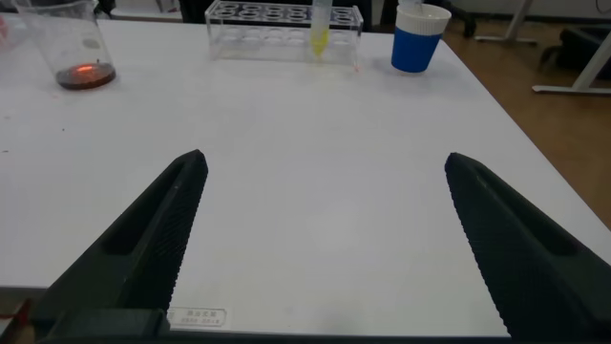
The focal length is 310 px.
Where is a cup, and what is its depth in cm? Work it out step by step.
Position in the image: (423, 18)
Endpoints: (394, 35), (438, 40)
Apparent size = sqrt((438 - 394)**2 + (40 - 35)**2) = 44 px
True size ~ 6.5 cm
Depth = focal length * true size / apparent size = 310 * 6.5 / 44 = 45.8 cm
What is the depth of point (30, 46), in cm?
51.5
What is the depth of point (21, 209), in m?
0.272
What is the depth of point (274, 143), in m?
0.355
